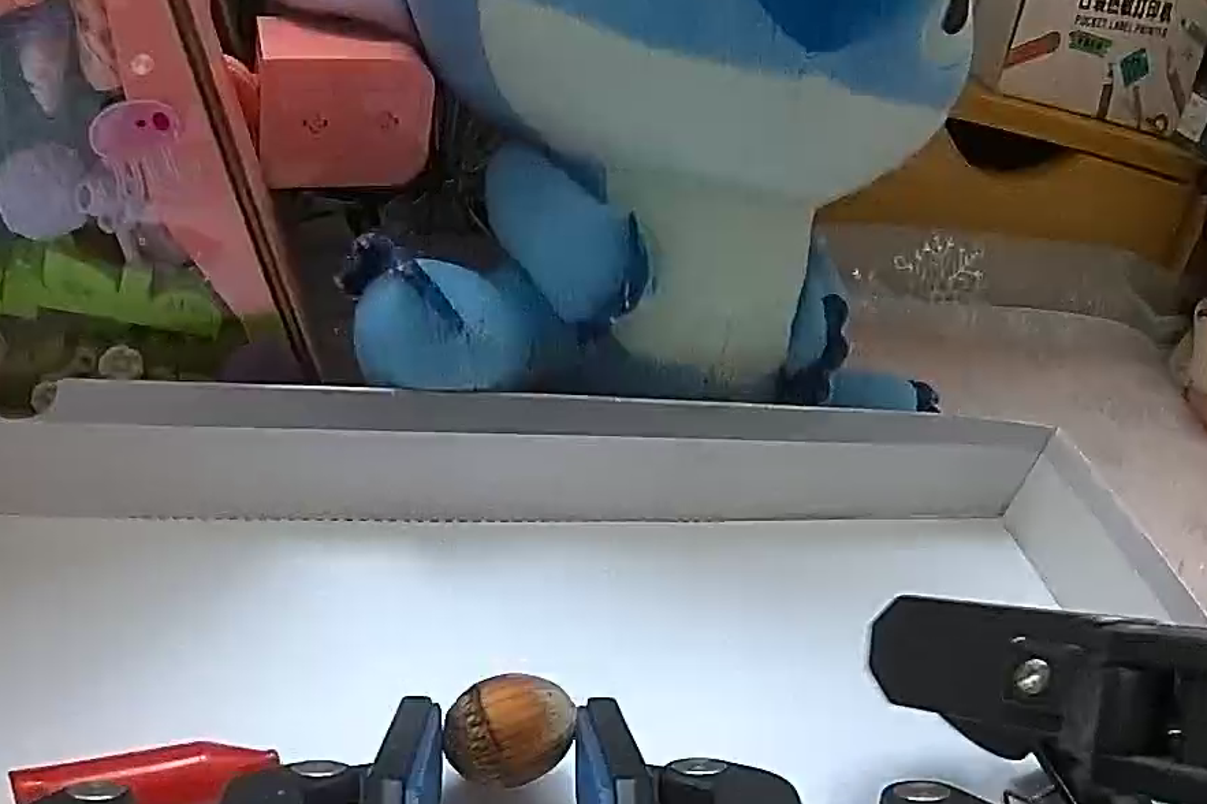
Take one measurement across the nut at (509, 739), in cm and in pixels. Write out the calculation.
Physical span ≈ 1.9 cm
Edge pixels: (509, 674), (509, 788)
Span in pixels = 788 − 674 = 114 px
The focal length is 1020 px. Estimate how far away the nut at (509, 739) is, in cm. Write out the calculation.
Distance from the camera = focal length × physical span / span in pixels = 1020 × 1.9 / 114 = 17.0 cm
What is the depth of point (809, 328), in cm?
24.3
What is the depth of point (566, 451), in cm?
22.3
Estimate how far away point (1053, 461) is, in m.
0.251
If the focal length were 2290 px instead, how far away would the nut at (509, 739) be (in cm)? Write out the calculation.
Distance from the camera = focal length × physical span / span in pixels = 2290 × 1.9 / 114 = 38.2 cm
